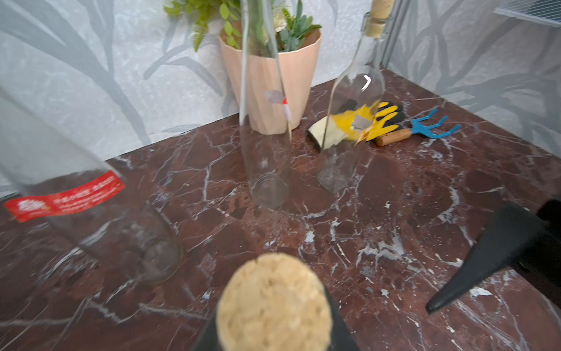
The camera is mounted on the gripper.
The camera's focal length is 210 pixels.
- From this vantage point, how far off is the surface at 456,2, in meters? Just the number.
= 0.559
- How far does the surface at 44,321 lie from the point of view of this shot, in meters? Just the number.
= 0.272
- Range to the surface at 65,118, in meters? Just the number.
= 0.393
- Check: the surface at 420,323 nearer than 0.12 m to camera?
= no
